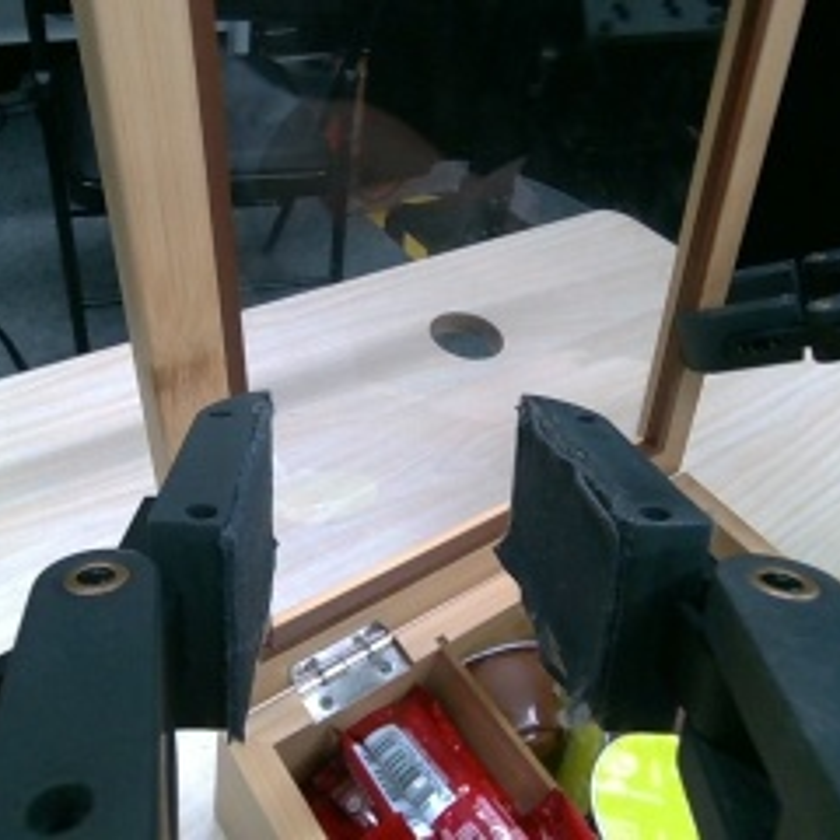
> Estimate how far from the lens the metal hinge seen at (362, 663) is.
24.9 centimeters
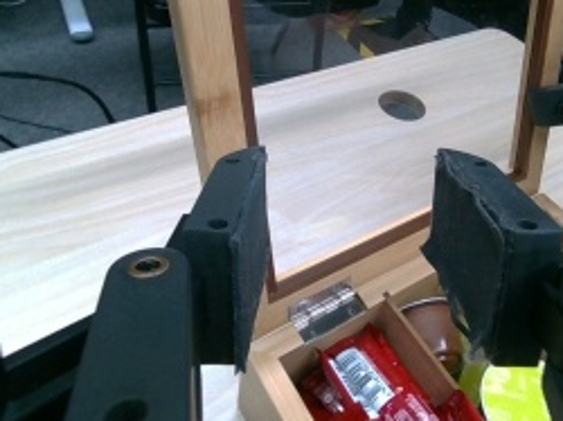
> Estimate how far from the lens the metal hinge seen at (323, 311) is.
24.7 centimeters
